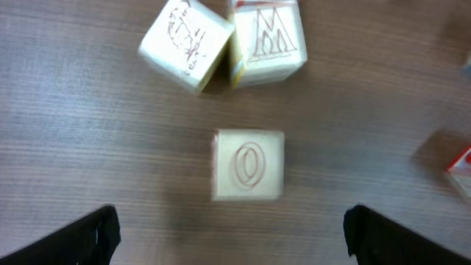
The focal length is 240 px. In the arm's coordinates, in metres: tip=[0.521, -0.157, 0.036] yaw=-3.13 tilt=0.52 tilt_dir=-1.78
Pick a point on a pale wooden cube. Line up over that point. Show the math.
Pale wooden cube: at (247, 149)
Spot straight below the gripper: (224, 193)
Error right in the image ≈ 0.008 m
Error up in the image ≈ 0.027 m
Image right, in the arm's axes = (cos(yaw), sin(yaw)) = (cos(-3.13), sin(-3.13)) = (-1.000, -0.012)
Image up, in the arm's axes = (-sin(yaw), cos(yaw)) = (0.012, -1.000)
Move = error right · image right + error up · image up = 0.008 · (-1.000, -0.012) + 0.027 · (0.012, -1.000) = (-0.008, -0.027) m
New position = tip + move = (0.521, -0.157) + (-0.008, -0.027) = (0.513, -0.184) m
Distance to move = √((-0.008)² + (-0.027)²) = 0.028 m
Already lined up (within 0.02 m)? 0.028 ≥ 0.02, so no
